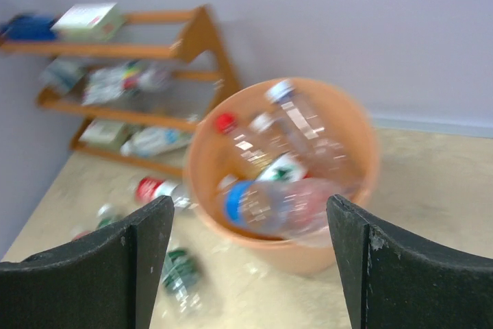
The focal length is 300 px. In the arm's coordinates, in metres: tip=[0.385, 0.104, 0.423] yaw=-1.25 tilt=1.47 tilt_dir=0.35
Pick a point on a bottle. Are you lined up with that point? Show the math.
Bottle: pixel (266, 164)
Where the gripper would land, going straight down: (320, 308)
Offset right in the image: about -0.036 m
Offset up in the image: about 0.155 m
Image right, in the arm's axes = (cos(yaw), sin(yaw)) = (cos(-1.25), sin(-1.25)) = (0.315, -0.949)
Image up, in the arm's axes = (-sin(yaw), cos(yaw)) = (0.949, 0.315)
Move = offset right * image right + offset up * image up = -0.036 * (0.315, -0.949) + 0.155 * (0.949, 0.315) = (0.136, 0.083) m
Goal = tip + move = (0.385, 0.104) + (0.136, 0.083) = (0.521, 0.187) m
Length of the move = sqrt(0.136^2 + 0.083^2) = 0.159 m
Lined up (within 0.02 m)? 0.159 >= 0.02, so no
